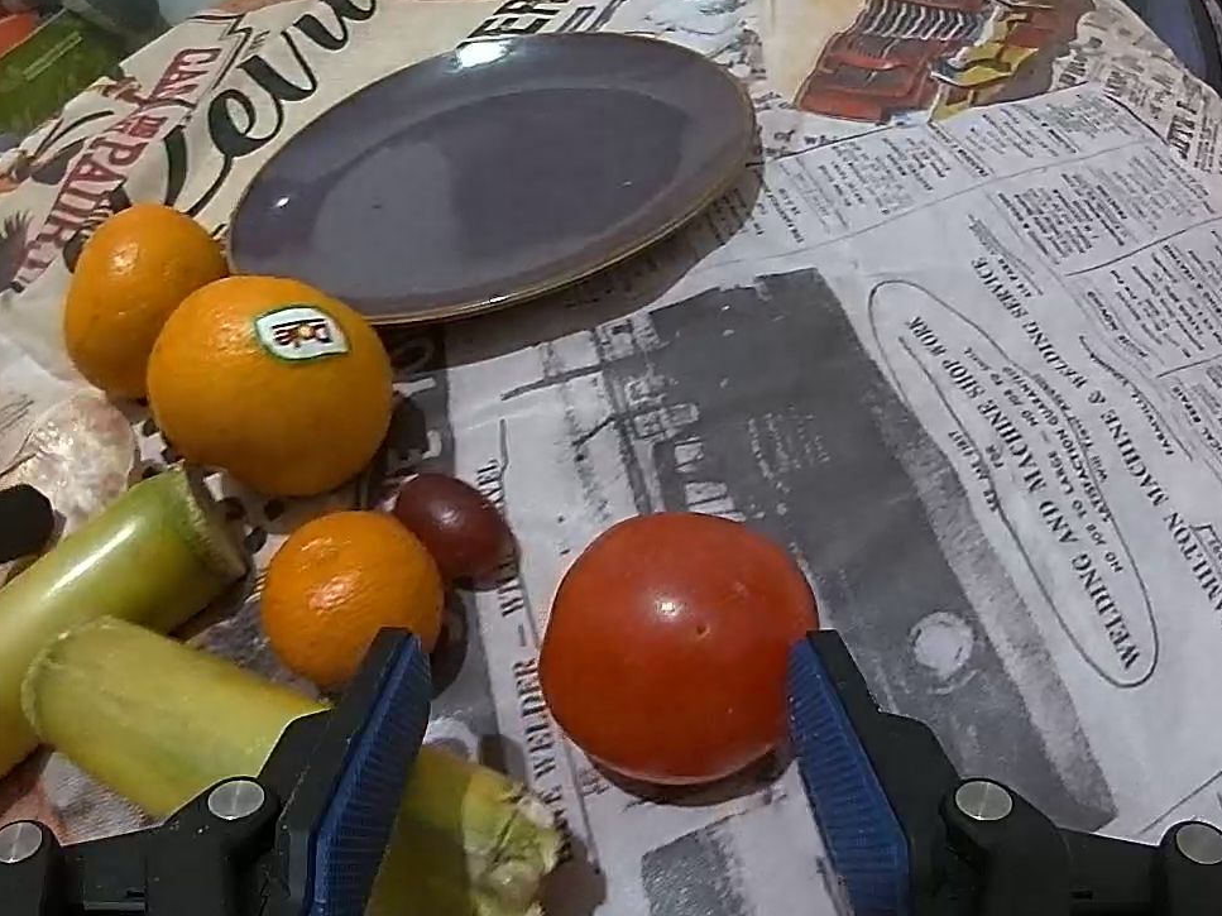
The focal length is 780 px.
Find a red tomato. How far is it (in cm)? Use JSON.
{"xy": [676, 623], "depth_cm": 11.5}
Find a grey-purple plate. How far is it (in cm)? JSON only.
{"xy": [494, 172], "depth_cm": 27.4}
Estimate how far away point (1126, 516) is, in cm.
15.0
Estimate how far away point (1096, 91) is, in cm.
25.5
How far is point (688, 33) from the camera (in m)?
0.342
